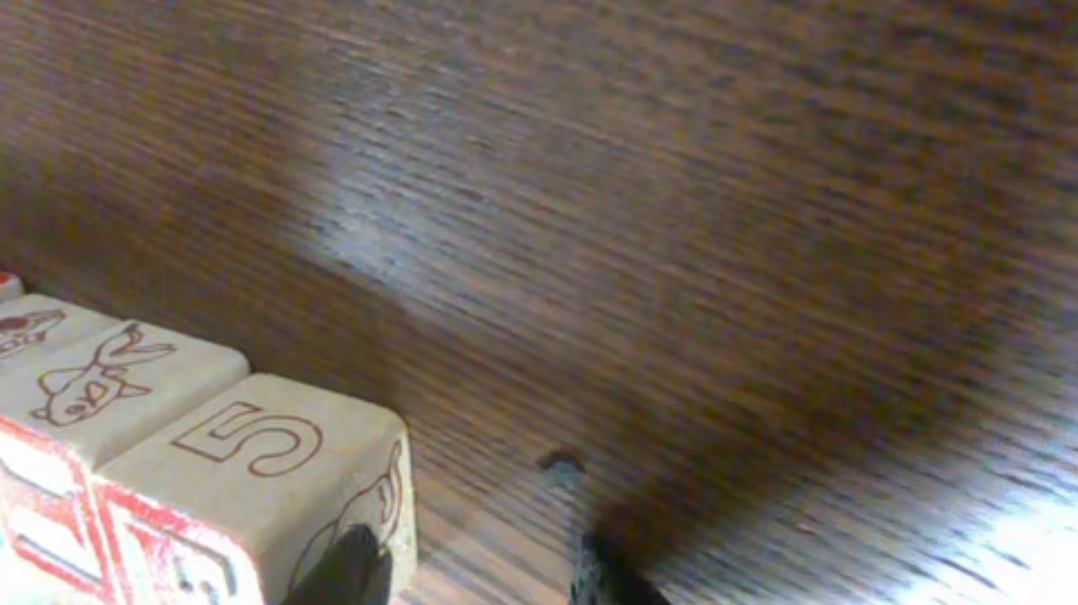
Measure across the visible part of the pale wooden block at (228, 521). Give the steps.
Physical size ~ 4.1 cm
Opposite edges: (117, 566), (406, 449)
Size in the image = sqrt((406 - 117)**2 + (566 - 449)**2) = 312 px
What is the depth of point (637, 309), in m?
0.08
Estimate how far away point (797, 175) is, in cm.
6.7
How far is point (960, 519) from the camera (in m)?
0.07
